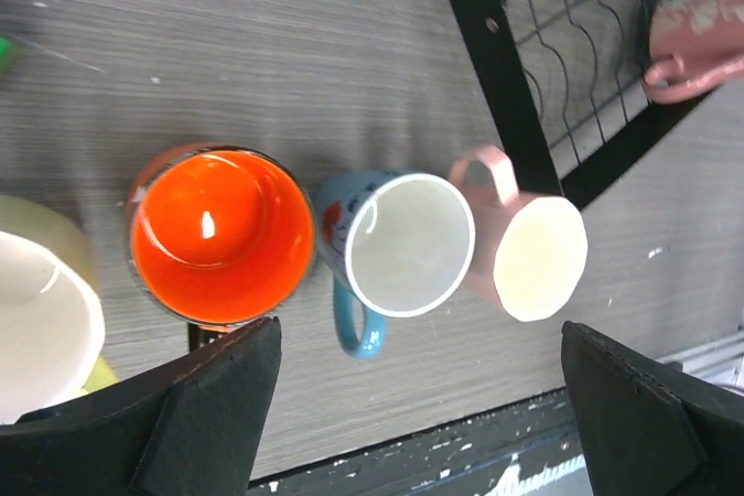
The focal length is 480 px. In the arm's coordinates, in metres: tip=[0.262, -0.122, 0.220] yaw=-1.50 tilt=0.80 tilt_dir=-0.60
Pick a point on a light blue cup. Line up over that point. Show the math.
Light blue cup: at (397, 234)
Going straight down, the gripper lands at: (257, 224)
Error right in the image ≈ 0.088 m
Error up in the image ≈ -0.011 m
Image right, in the arm's axes = (cos(yaw), sin(yaw)) = (cos(-1.50), sin(-1.50)) = (0.071, -0.997)
Image up, in the arm's axes = (-sin(yaw), cos(yaw)) = (0.997, 0.071)
Move = error right · image right + error up · image up = 0.088 · (0.071, -0.997) + (-0.011) · (0.997, 0.071) = (-0.005, -0.089) m
New position = tip + move = (0.262, -0.122) + (-0.005, -0.089) = (0.257, -0.211) m
Length of the move = √((-0.005)² + (-0.089)²) = 0.089 m
Already lined up (within 0.02 m)? 0.089 ≥ 0.02, so no
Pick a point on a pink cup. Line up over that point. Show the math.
Pink cup: at (721, 41)
Going straight down, the gripper lands at: (257, 224)
Error right in the image ≈ 0.354 m
Error up in the image ≈ 0.130 m
Image right, in the arm's axes = (cos(yaw), sin(yaw)) = (cos(-1.50), sin(-1.50)) = (0.071, -0.997)
Image up, in the arm's axes = (-sin(yaw), cos(yaw)) = (0.997, 0.071)
Move = error right · image right + error up · image up = 0.354 · (0.071, -0.997) + 0.130 · (0.997, 0.071) = (0.155, -0.344) m
New position = tip + move = (0.262, -0.122) + (0.155, -0.344) = (0.417, -0.466) m
Length of the move = √(0.155² + (-0.344)²) = 0.377 m
Already lined up (within 0.02 m)? 0.377 ≥ 0.02, so no
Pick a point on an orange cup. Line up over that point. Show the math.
Orange cup: at (218, 208)
Going straight down, the gripper lands at: (257, 224)
Error right in the image ≈ -0.022 m
Error up in the image ≈ 0.012 m
Image right, in the arm's axes = (cos(yaw), sin(yaw)) = (cos(-1.50), sin(-1.50)) = (0.071, -0.997)
Image up, in the arm's axes = (-sin(yaw), cos(yaw)) = (0.997, 0.071)
Move = error right · image right + error up · image up = -0.022 · (0.071, -0.997) + 0.012 · (0.997, 0.071) = (0.010, 0.023) m
New position = tip + move = (0.262, -0.122) + (0.010, 0.023) = (0.272, -0.099) m
Length of the move = √(0.010² + 0.023²) = 0.025 m
Already lined up (within 0.02 m)? 0.025 ≥ 0.02, so no
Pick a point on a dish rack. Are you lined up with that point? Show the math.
Dish rack: at (559, 50)
Going straight down, the gripper lands at: (257, 224)
Error right in the image ≈ 0.248 m
Error up in the image ≈ 0.124 m
Image right, in the arm's axes = (cos(yaw), sin(yaw)) = (cos(-1.50), sin(-1.50)) = (0.071, -0.997)
Image up, in the arm's axes = (-sin(yaw), cos(yaw)) = (0.997, 0.071)
Move = error right · image right + error up · image up = 0.248 · (0.071, -0.997) + 0.124 · (0.997, 0.071) = (0.141, -0.238) m
New position = tip + move = (0.262, -0.122) + (0.141, -0.238) = (0.403, -0.360) m
Length of the move = √(0.141² + (-0.238)²) = 0.277 m
Lined up (within 0.02 m)? 0.277 ≥ 0.02, so no
